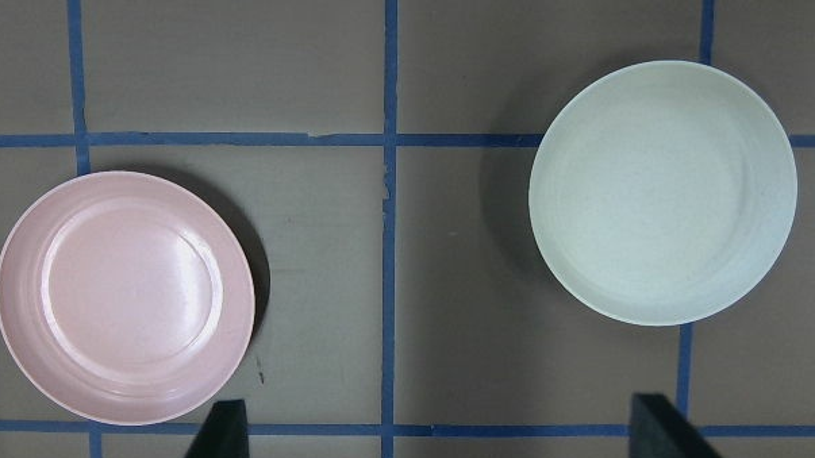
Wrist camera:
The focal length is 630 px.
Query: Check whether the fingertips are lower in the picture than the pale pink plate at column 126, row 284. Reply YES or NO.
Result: YES.
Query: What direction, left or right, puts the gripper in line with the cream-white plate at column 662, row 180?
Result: Right!
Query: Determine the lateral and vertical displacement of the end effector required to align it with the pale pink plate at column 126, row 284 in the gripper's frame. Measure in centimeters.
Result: It's 22.5 cm left and 6.1 cm down in the gripper's frame.
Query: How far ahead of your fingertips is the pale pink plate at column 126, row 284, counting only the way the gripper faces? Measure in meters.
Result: About 0.341 m along the axis.
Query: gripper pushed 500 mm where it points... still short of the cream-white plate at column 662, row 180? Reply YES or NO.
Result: NO
